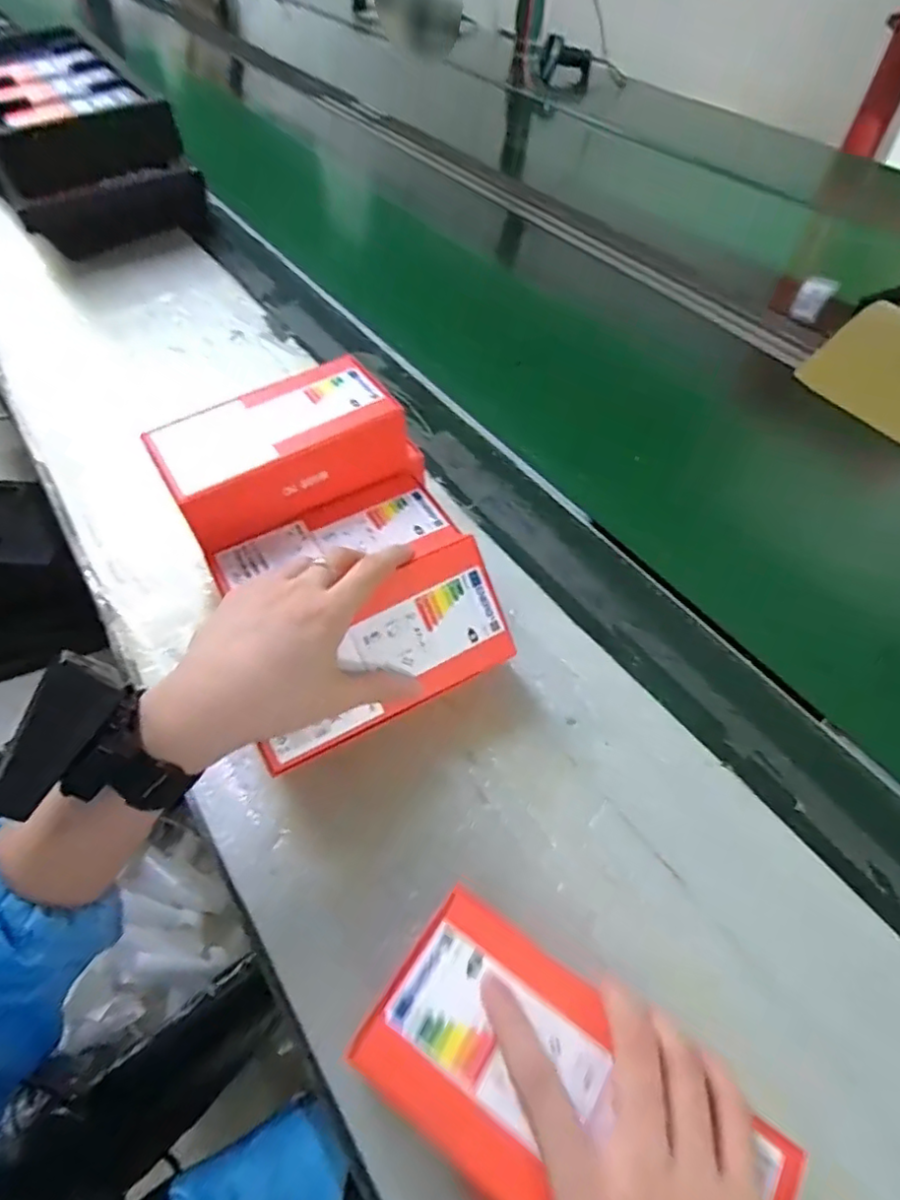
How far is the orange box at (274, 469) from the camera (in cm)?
49.4
